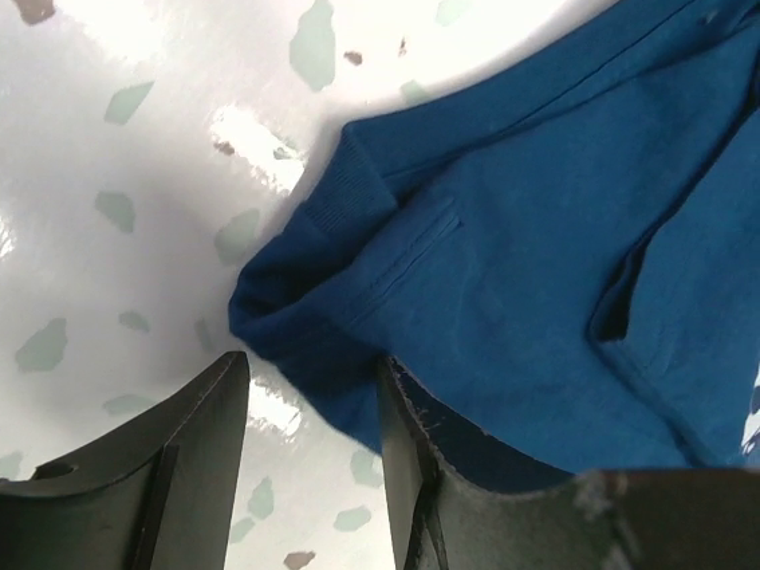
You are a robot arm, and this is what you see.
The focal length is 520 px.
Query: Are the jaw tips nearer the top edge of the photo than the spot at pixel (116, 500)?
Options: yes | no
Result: yes
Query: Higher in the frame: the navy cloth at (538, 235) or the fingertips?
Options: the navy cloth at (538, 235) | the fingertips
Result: the navy cloth at (538, 235)
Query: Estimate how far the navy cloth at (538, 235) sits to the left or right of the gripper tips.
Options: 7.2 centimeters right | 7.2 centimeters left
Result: 7.2 centimeters right
